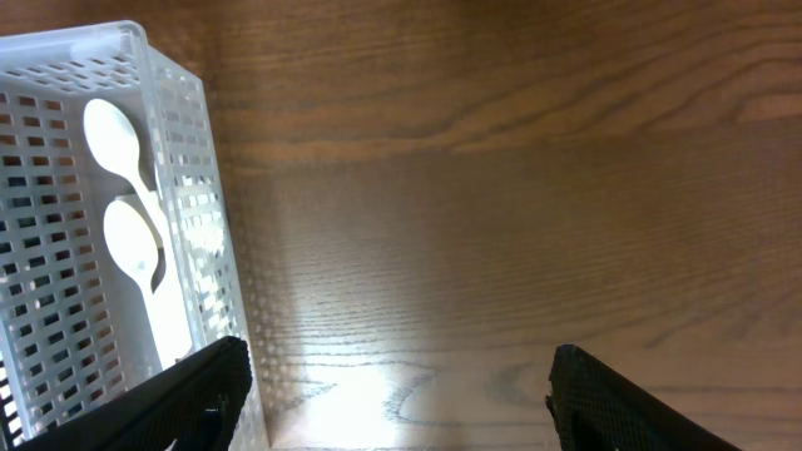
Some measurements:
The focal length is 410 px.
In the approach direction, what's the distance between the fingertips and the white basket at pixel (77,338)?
Looks like 15.8 cm.

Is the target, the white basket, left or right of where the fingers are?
left

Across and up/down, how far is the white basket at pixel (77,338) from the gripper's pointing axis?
You'd move 23.4 cm left and 12.7 cm down.

